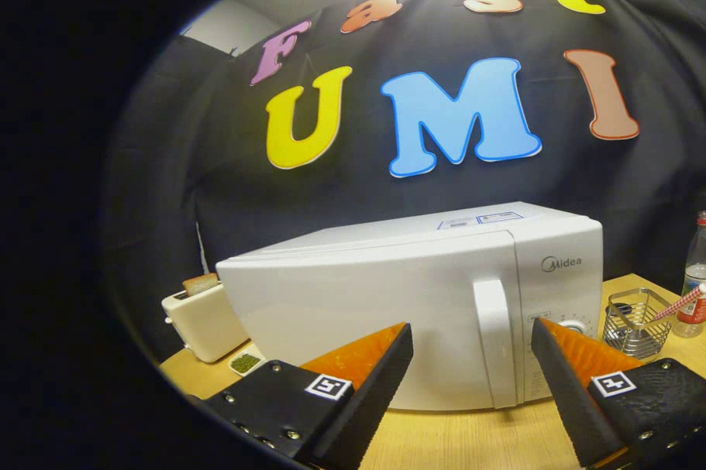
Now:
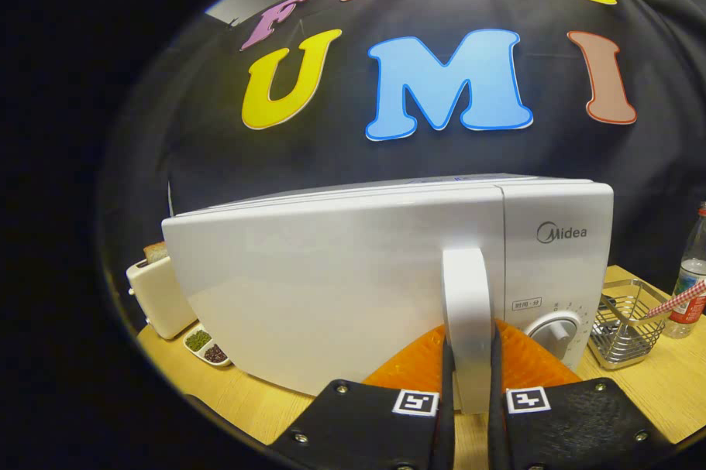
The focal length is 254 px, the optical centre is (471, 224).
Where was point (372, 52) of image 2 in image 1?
[384, 89]
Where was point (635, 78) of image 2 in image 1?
[634, 89]
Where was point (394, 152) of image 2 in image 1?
[418, 186]
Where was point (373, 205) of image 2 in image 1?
[423, 255]
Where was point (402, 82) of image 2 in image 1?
[417, 119]
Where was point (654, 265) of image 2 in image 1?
[668, 269]
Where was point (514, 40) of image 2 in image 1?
[515, 68]
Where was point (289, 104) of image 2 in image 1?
[313, 144]
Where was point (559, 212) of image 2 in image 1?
[558, 248]
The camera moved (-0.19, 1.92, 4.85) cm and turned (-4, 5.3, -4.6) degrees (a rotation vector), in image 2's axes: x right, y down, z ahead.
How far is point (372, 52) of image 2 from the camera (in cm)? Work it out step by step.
In image 1: (384, 89)
Lens distortion: too large to triangulate
Estimated depth ≈ 40.1 cm
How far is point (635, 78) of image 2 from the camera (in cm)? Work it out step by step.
In image 1: (634, 89)
Lens distortion: too large to triangulate
Estimated depth ≈ 42.0 cm
